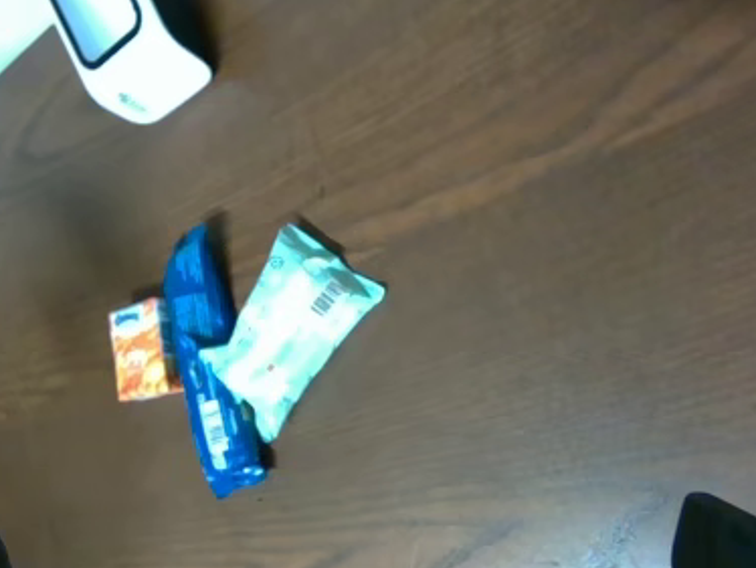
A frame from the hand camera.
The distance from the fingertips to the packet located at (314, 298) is 32.7 centimeters.
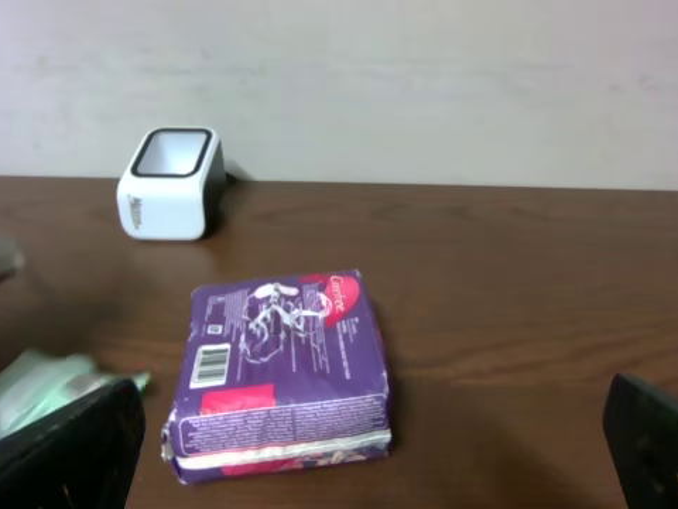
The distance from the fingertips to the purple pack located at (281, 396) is 14.2 centimeters.
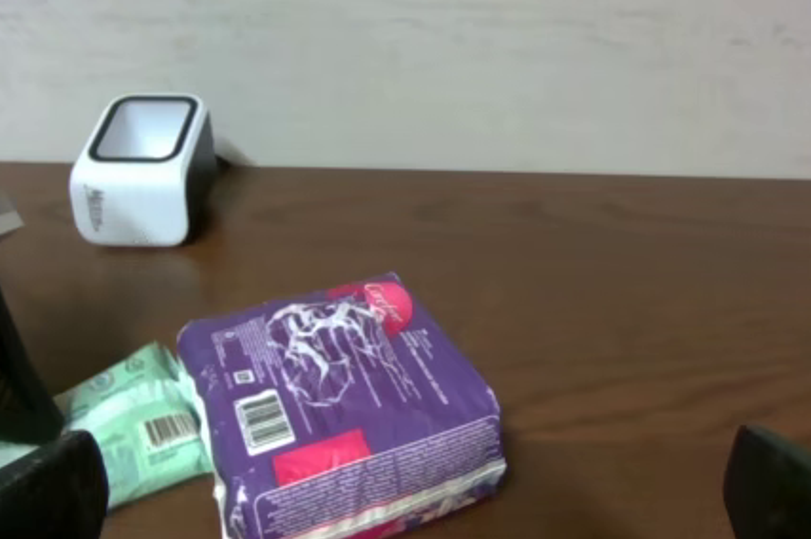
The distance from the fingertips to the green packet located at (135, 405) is 22.9 centimeters.
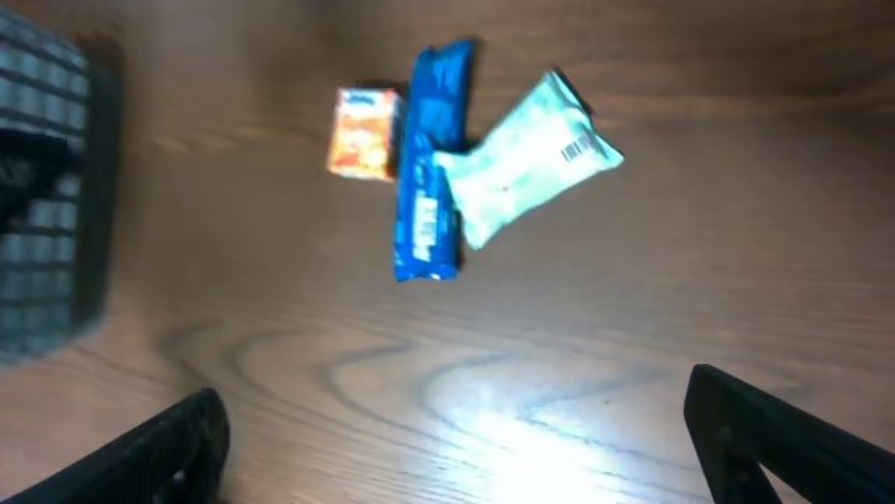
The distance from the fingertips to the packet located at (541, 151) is 26.3 centimeters.
